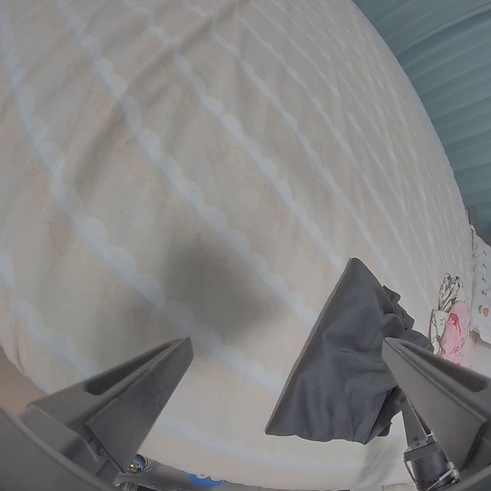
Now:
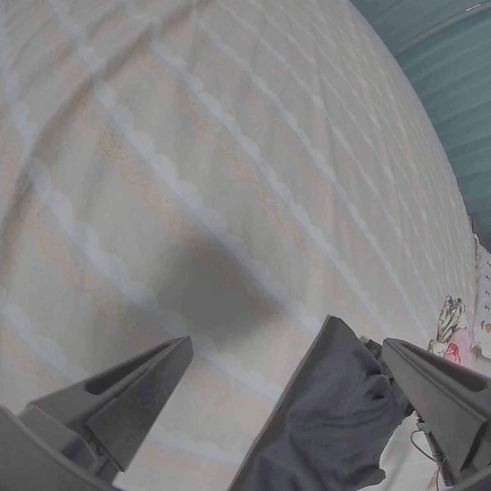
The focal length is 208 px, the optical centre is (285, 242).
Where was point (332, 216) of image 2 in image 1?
[350, 180]
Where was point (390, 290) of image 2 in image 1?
[397, 251]
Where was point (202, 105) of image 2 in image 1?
[254, 84]
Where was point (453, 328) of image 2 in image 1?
[453, 300]
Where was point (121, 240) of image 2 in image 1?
[201, 171]
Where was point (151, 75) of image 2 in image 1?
[215, 56]
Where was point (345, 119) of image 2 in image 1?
[356, 107]
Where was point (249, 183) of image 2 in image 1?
[291, 145]
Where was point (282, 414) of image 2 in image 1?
[319, 338]
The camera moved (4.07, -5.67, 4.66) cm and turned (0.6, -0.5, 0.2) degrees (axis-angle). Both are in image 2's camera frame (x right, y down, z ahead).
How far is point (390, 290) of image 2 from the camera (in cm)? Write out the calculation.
In image 1: (397, 251)
Lens distortion: too large to triangulate
Depth by eye ≈ 30.6 cm
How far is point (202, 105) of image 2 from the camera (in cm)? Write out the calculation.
In image 1: (254, 84)
Lens distortion: too large to triangulate
Depth by eye ≈ 16.1 cm
